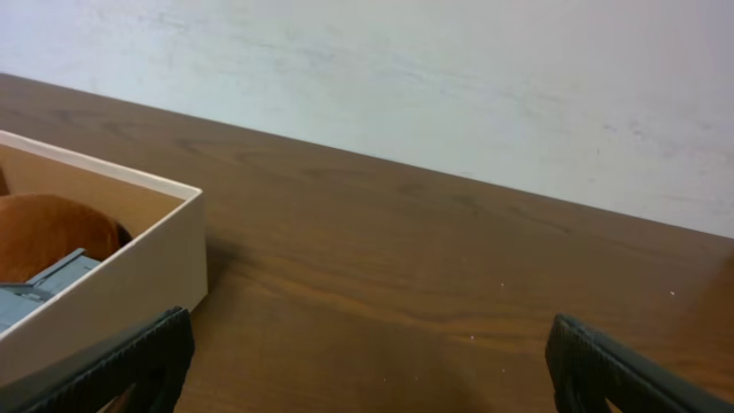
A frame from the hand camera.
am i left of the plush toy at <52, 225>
nope
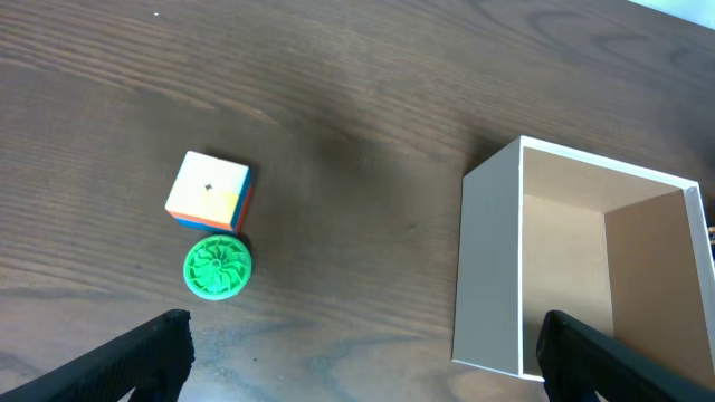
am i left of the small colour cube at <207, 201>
nope
